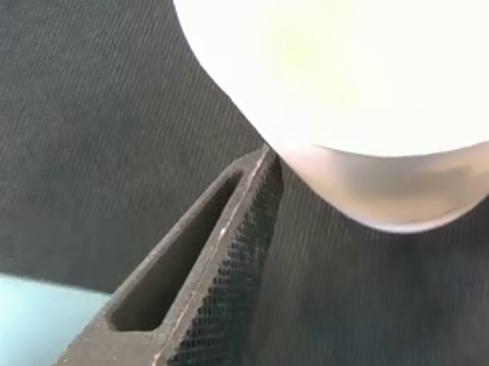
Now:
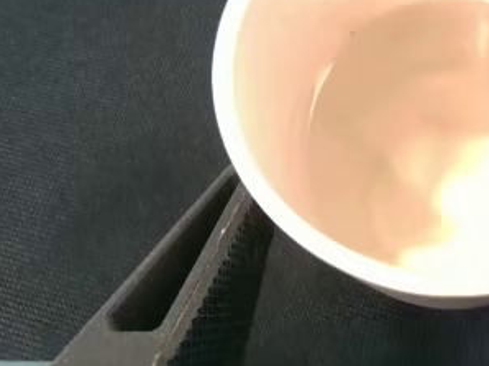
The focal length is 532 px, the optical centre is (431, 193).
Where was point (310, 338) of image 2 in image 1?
[280, 271]
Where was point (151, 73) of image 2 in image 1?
[113, 27]
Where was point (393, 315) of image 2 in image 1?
[358, 246]
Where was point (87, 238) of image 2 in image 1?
[58, 187]
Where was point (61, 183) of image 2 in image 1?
[29, 136]
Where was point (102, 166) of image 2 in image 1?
[69, 118]
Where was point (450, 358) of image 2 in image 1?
[413, 282]
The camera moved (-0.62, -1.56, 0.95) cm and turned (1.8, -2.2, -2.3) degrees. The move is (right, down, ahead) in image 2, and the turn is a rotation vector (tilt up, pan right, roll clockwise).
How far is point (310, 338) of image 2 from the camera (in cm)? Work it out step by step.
In image 1: (280, 271)
Lens distortion: small
Without the rotation = (280, 271) rotated by (-1.8, 2.2, 2.3) degrees = (298, 282)
Shift in y = 282 - 338 = -56 px
Pixels from centre = 282 - 193 = 89 px
Depth = (focal length * move down - pixels from centre * move ahead) / shift = (532 * (-1.56) - 89 * 0.95) / (-56) = (-829.92 - 84.55) / (-56) = -914.47 / (-56) = 16.3 cm
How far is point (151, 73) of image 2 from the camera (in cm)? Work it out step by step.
In image 1: (113, 27)
Lens distortion: small
Without the rotation = (113, 27) rotated by (-1.8, 2.2, 2.3) degrees = (149, 37)
Shift in y = 37 - 73 = -36 px
Pixels from centre = 37 - 193 = -156 px
Depth = (focal length * move down - pixels from centre * move ahead) / shift = (532 * (-1.56) - (-156) * 0.95) / (-36) = (-829.92 - (-148.2)) / (-36) = -681.72 / (-36) = 18.9 cm
